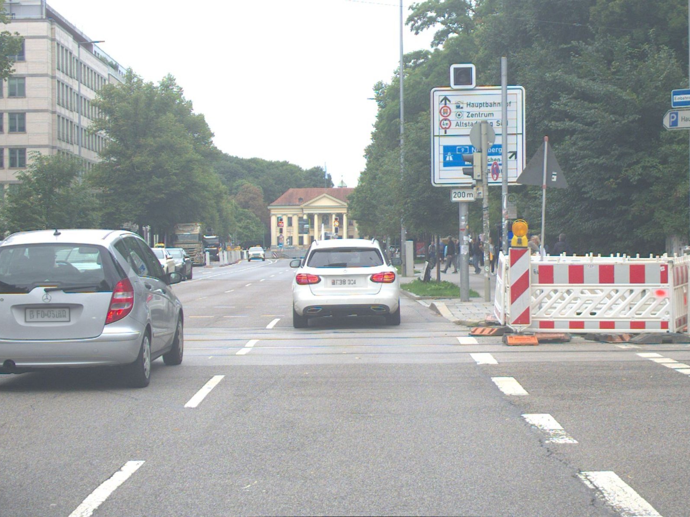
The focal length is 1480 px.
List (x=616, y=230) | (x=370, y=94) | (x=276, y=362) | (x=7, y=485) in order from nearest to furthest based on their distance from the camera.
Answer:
(x=7, y=485)
(x=276, y=362)
(x=370, y=94)
(x=616, y=230)

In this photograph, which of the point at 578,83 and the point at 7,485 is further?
the point at 578,83

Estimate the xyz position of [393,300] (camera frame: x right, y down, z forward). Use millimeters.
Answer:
(759, 666, 23242)

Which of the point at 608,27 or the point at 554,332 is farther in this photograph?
the point at 608,27

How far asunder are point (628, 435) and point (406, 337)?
36.2 feet

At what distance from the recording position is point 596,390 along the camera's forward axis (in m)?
14.3

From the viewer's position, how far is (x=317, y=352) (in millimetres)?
19217

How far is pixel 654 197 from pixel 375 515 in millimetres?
32571

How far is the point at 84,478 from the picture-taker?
30.3ft

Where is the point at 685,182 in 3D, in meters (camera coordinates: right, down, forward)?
(9.02, -2.02, 39.13)

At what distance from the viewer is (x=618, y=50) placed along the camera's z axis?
4361 centimetres

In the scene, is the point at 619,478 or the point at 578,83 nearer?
the point at 619,478

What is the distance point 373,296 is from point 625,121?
1847 centimetres

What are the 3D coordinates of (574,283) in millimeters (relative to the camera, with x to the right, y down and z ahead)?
(3054, 332, 19624)

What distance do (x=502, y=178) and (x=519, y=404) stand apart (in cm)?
2356

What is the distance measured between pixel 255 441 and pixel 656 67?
31.8 m

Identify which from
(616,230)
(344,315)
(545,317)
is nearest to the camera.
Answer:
(545,317)

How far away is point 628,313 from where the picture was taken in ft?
77.9

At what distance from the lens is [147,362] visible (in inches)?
547

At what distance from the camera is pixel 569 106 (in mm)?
39997

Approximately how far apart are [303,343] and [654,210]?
22033 mm

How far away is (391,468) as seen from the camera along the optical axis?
971 centimetres

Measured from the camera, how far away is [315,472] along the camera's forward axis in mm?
9482
